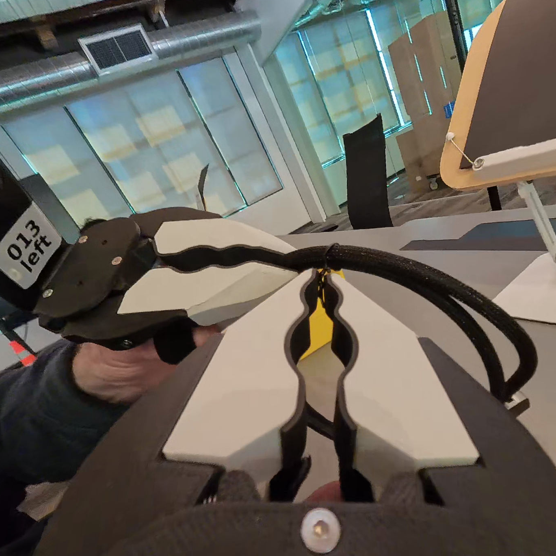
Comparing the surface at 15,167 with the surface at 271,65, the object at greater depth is the surface at 271,65.
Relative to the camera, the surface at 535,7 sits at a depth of 0.35 meters.
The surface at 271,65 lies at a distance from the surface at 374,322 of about 5.89 meters.
